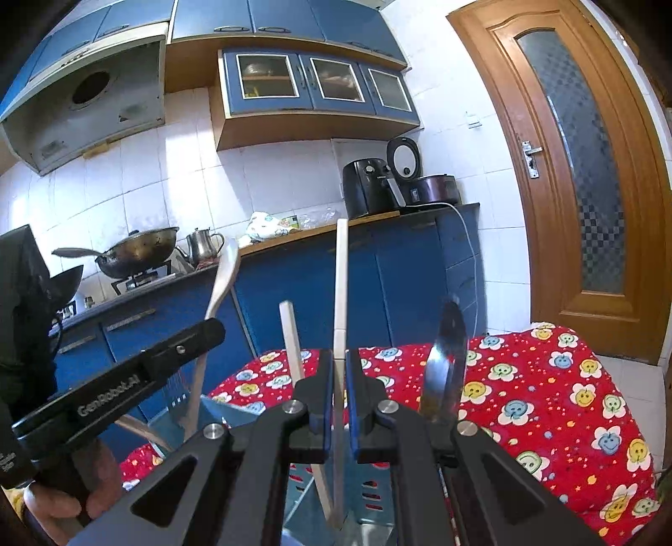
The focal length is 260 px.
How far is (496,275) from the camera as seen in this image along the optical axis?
1.22 meters

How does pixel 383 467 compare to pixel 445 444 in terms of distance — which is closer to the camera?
pixel 445 444

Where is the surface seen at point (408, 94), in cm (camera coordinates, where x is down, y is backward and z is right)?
(-118.9, -117.8, 43.2)

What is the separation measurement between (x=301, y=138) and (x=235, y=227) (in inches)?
22.79

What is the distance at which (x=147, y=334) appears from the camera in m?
0.50

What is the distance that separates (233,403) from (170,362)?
10.55 inches

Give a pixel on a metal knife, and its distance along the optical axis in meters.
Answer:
[447,361], 0.087 meters

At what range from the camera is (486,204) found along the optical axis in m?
1.14

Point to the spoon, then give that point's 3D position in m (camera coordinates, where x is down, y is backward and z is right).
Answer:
(225, 277), at (-0.010, -0.171, -0.079)

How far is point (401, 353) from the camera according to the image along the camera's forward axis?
37.6 cm

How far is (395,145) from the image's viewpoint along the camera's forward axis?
1.23m

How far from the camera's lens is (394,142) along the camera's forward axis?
122.6cm

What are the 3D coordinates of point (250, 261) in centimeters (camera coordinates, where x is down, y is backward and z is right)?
(-7.8, -63.5, -22.1)

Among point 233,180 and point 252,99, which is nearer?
point 252,99

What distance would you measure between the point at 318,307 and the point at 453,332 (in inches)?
26.48

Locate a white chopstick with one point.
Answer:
(340, 277)

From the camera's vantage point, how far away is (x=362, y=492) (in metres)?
0.13

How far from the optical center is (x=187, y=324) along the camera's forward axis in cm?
55.8

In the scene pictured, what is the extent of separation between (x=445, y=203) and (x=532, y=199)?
0.45 m

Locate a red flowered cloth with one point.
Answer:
(546, 403)

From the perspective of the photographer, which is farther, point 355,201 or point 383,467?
point 355,201
